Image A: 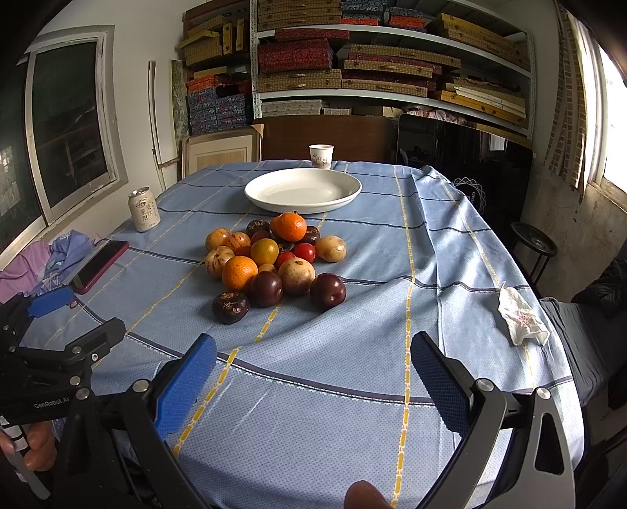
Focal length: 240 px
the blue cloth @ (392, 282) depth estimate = 30 cm.
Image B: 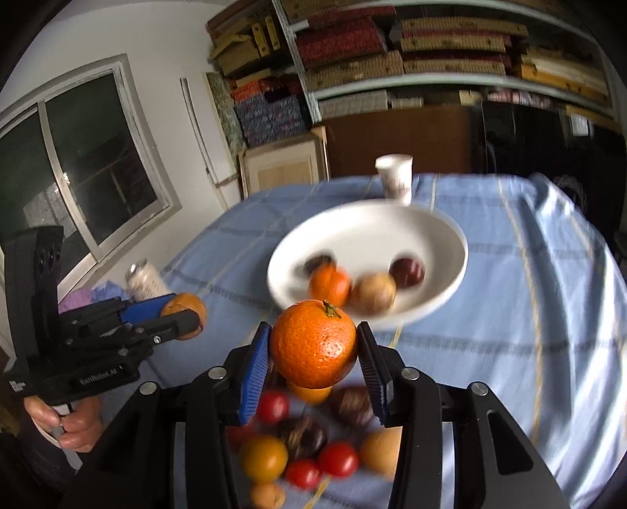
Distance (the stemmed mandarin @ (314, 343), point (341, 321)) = 2 cm.
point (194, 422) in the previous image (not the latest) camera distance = 15 cm.
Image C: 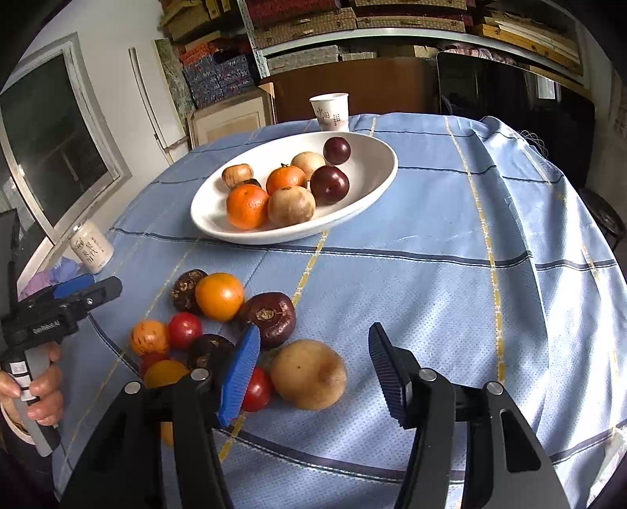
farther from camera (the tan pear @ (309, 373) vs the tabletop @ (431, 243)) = The tabletop.
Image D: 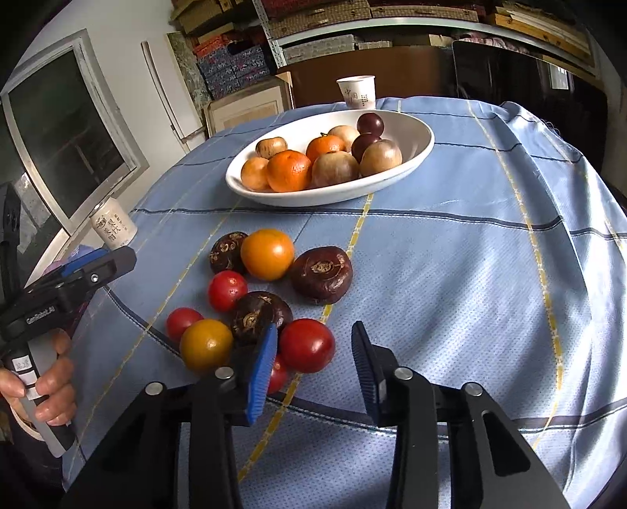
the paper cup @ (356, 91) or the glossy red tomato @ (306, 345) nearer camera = The glossy red tomato.
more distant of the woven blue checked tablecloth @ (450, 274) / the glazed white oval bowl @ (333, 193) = The glazed white oval bowl.
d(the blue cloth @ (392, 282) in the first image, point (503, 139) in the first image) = 152 cm.
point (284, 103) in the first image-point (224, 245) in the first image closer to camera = Point (224, 245) in the first image.
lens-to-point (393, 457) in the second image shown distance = 12 cm.
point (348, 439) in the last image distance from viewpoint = 10 cm.
